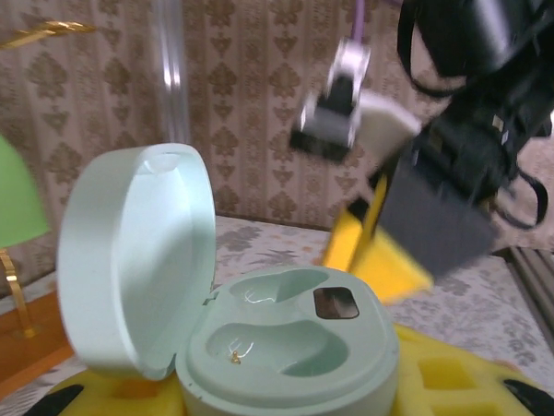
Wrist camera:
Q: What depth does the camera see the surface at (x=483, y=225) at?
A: 16.4 cm
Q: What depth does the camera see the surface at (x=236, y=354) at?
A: 6.2 cm
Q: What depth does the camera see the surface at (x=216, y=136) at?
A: 82.5 cm
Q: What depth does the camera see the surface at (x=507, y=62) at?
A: 22.4 cm
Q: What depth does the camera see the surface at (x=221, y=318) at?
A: 6.8 cm
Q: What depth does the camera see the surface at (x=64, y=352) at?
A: 39.6 cm
